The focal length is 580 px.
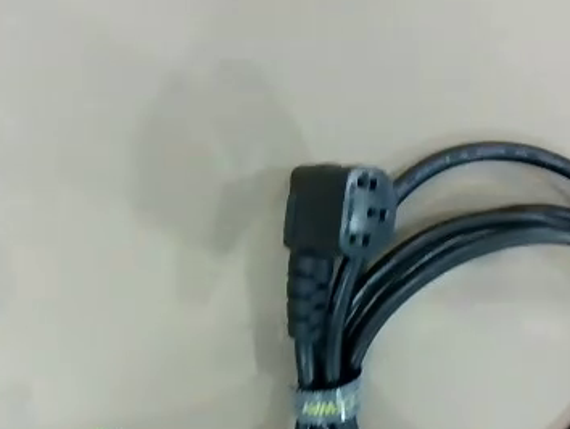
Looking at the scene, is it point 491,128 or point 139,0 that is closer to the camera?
point 139,0

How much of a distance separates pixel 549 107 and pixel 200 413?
161 mm

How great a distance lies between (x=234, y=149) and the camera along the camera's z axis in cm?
17.3

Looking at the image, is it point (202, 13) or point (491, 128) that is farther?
point (491, 128)

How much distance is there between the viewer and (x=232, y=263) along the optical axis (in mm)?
180

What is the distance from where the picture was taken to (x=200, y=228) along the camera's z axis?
17.6 centimetres

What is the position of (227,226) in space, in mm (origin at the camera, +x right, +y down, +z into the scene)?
(-17, 4, 177)

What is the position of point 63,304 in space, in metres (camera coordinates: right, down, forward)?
(-0.070, 0.027, 0.174)

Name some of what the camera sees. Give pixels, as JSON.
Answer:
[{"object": "band", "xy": [329, 405]}]

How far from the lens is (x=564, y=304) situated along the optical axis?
204mm

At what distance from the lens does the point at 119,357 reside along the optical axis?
0.591 feet

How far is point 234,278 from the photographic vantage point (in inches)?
7.12

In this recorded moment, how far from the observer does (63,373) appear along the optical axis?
0.584 feet

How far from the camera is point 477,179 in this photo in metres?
0.19

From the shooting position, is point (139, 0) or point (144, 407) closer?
point (139, 0)

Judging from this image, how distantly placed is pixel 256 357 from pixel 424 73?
106 millimetres

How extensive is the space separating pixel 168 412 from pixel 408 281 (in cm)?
9.1

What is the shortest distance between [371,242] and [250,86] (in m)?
0.06
